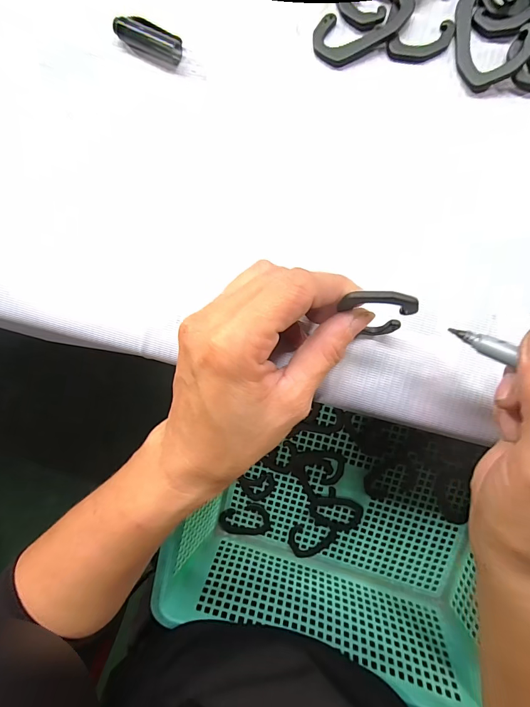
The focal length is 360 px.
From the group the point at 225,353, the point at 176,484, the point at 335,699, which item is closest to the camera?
the point at 225,353

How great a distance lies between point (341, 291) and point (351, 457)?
249 millimetres

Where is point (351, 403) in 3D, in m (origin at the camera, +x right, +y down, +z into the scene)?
(0.049, 0.028, 0.203)

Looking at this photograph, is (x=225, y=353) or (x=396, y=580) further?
(x=396, y=580)

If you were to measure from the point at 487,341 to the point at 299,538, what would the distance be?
0.31m

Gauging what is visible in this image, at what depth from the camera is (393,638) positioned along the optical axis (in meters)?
0.32

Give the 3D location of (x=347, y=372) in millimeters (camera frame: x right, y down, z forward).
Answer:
(46, 11, 201)

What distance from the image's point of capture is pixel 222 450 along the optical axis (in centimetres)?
15.6

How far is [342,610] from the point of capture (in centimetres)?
33.3

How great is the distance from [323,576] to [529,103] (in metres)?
0.41

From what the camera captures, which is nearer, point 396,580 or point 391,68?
point 391,68

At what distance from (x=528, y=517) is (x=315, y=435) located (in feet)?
0.78

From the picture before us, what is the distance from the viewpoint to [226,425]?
0.489ft

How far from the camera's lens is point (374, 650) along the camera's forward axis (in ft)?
1.01

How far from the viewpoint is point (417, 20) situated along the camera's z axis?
0.20m

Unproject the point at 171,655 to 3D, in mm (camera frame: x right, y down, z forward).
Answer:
(-70, 228, 270)

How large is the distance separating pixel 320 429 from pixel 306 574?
0.15m

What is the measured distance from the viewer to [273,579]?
349 millimetres

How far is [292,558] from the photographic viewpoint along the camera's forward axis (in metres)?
0.38

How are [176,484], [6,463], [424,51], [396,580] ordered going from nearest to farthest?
1. [176,484]
2. [424,51]
3. [396,580]
4. [6,463]

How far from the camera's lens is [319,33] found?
0.20 metres

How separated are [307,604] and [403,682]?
90 millimetres

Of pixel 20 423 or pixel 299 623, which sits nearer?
pixel 299 623
